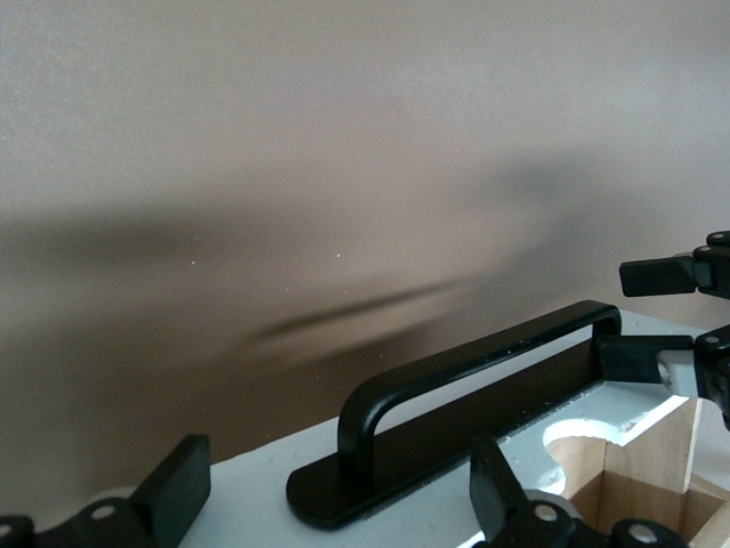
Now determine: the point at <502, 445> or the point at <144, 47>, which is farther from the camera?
point at <144, 47>
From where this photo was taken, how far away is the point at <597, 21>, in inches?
16.4
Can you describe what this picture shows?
Black gripper fingers surround a white panel with a bar-shaped pull mounted on it and a cutout showing pale wood, all in front of a shiny brownish-grey surface.
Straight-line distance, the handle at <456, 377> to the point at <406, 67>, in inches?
9.1
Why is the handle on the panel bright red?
It's actually black, not red.
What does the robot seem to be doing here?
Possibly reaching to grasp a handle.
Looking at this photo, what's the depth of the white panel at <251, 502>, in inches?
5.8
